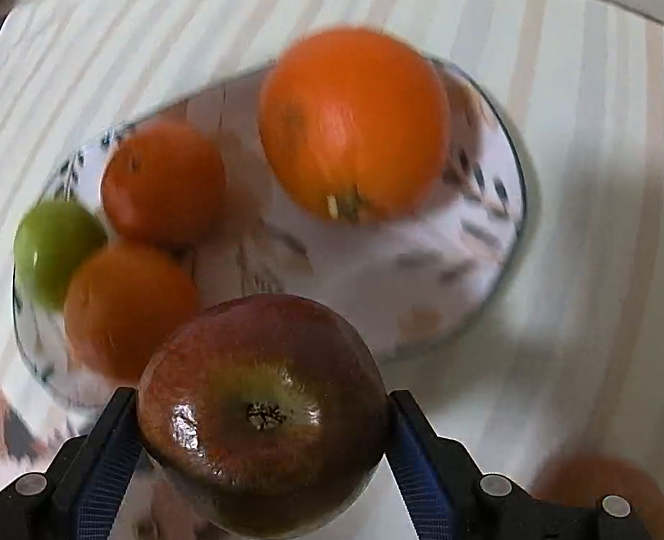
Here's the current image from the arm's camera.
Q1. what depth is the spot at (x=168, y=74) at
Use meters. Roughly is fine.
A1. Maybe 0.27 m.

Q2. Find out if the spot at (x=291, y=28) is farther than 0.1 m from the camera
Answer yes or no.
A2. yes

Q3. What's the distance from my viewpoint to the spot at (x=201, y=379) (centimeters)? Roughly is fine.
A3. The spot at (x=201, y=379) sits about 9 cm away.

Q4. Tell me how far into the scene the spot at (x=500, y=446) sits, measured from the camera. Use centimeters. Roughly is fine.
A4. Depth: 17 cm.

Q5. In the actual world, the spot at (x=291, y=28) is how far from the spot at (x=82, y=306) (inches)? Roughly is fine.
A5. Best guess: 8 in.

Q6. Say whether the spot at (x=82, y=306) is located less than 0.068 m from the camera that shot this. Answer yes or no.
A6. no

